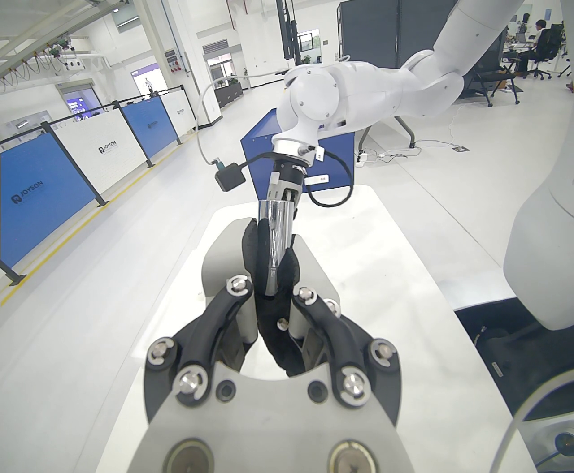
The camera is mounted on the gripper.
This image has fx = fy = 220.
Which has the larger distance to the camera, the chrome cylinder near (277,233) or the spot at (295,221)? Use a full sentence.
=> Depth comparison of the chrome cylinder near (277,233) and the spot at (295,221): the farther is the spot at (295,221).
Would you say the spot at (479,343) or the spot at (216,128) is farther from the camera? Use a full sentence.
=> Ranking the spot at (479,343) and the spot at (216,128) by depth, the farther comes out as the spot at (216,128).
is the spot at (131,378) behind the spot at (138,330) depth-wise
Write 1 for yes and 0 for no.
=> 0
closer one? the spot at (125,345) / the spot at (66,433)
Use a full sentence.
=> The spot at (125,345) and the spot at (66,433) differ in depth, and the closer of them is the spot at (66,433).
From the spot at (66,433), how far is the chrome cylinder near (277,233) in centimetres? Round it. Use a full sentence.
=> Between the spot at (66,433) and the chrome cylinder near (277,233), the distance is 151cm.
